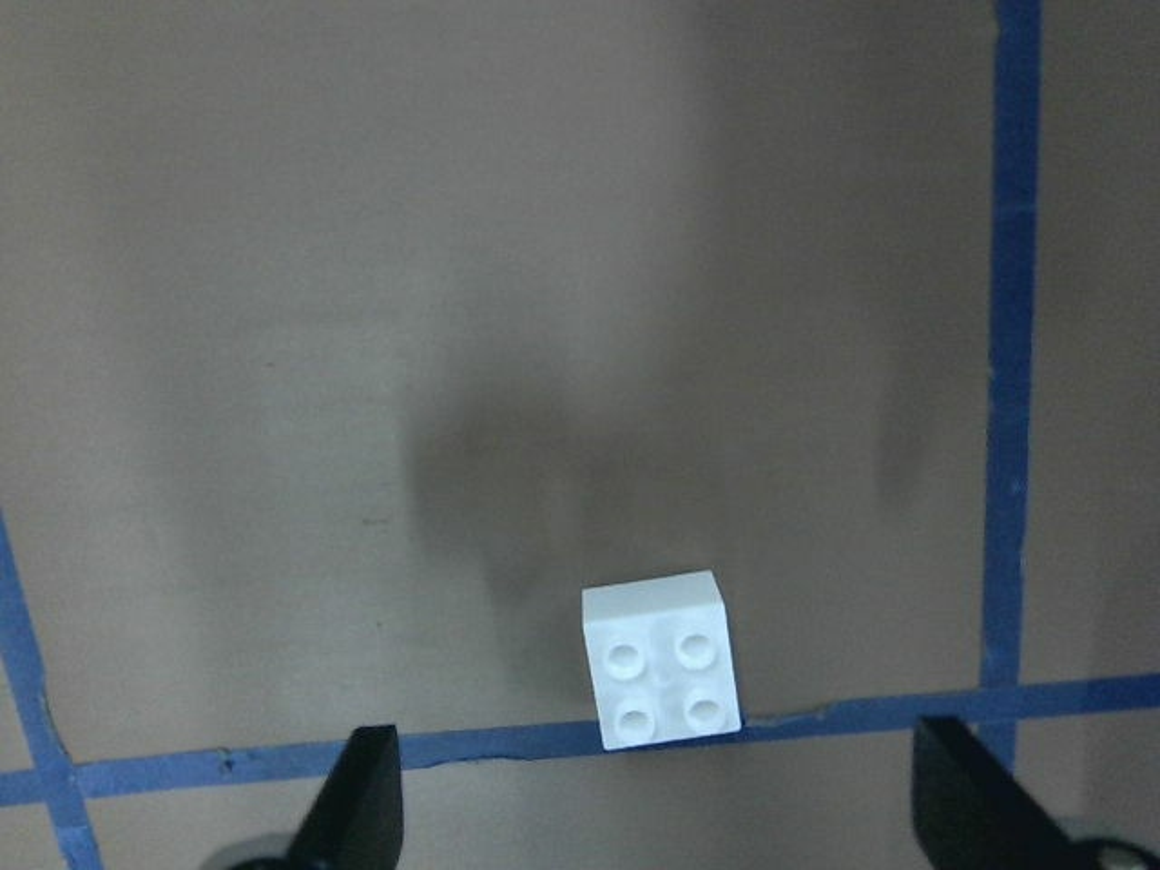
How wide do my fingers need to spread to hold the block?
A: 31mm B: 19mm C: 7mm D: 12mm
A: 31mm
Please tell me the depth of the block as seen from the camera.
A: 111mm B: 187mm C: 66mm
B: 187mm
